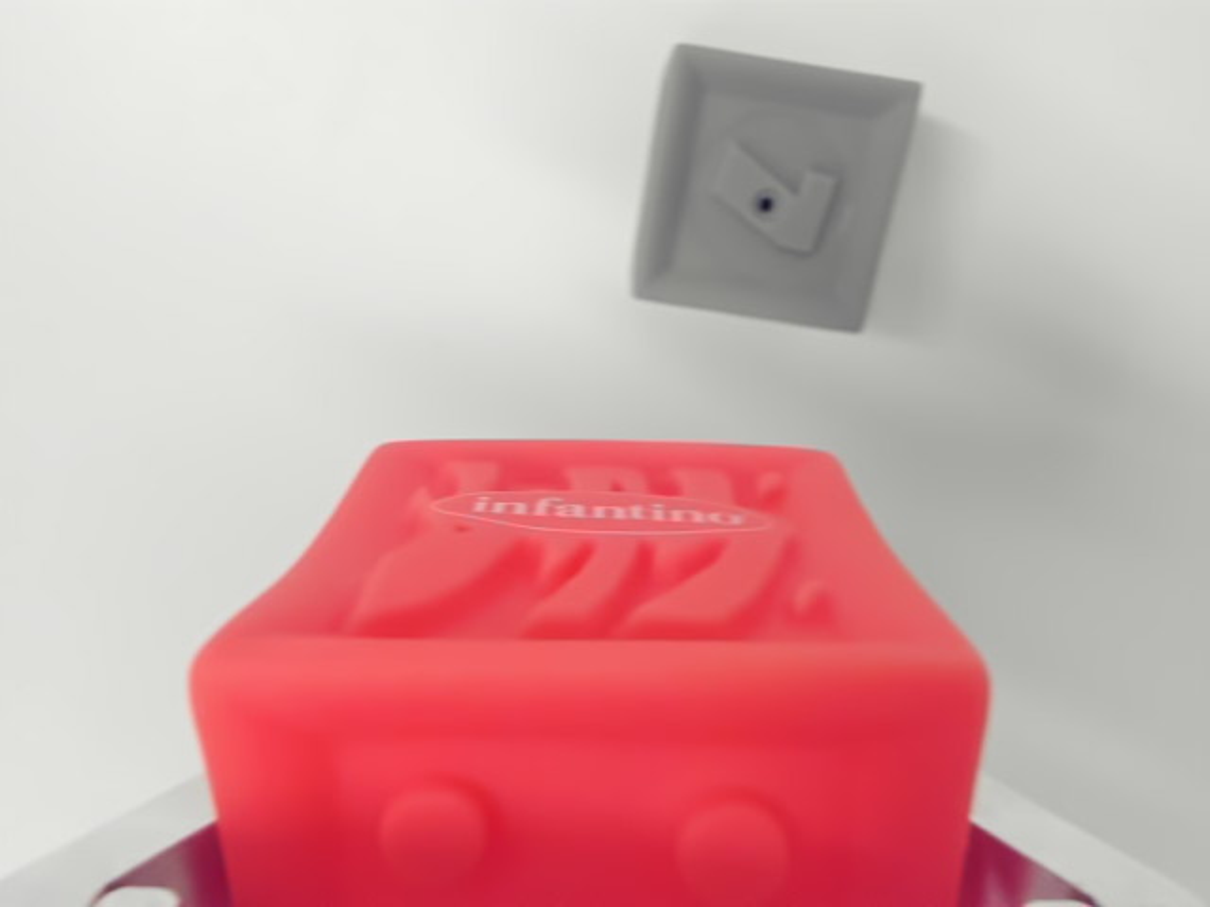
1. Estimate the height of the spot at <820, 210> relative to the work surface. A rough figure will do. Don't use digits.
Five centimetres.
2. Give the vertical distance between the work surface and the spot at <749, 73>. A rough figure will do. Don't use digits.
Five centimetres.
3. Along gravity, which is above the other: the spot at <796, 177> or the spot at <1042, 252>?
The spot at <796, 177>.
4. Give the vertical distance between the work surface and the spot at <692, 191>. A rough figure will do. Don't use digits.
Five centimetres.
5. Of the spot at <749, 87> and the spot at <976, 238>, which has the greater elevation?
The spot at <749, 87>.
